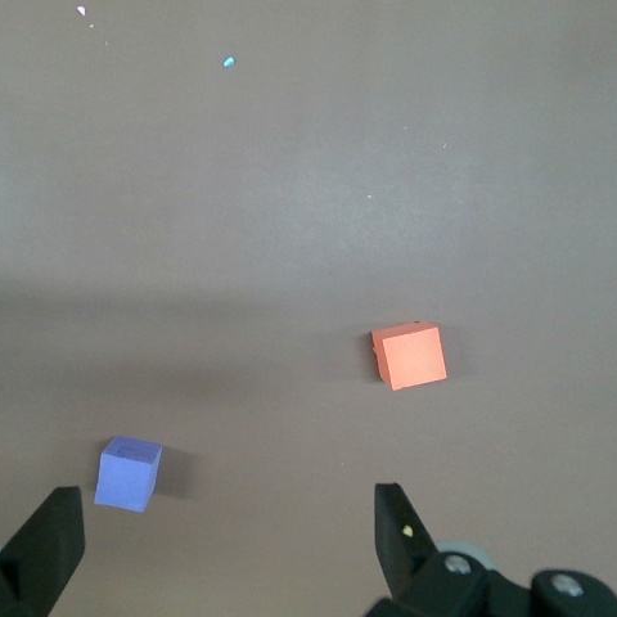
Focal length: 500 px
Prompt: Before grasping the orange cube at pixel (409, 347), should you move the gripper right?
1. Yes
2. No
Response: 1.

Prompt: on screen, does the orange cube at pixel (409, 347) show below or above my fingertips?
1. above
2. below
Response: 1.

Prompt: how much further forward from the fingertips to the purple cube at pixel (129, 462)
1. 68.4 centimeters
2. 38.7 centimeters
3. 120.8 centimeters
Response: 2.

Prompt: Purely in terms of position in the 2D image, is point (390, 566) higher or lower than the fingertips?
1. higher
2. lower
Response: 2.

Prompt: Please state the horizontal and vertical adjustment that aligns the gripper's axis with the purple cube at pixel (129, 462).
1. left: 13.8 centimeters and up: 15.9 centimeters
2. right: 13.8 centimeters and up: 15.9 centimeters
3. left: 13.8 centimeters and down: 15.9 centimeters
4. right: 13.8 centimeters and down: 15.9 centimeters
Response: 3.

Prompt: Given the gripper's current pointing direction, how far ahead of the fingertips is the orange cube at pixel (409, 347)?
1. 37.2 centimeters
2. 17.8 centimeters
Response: 1.

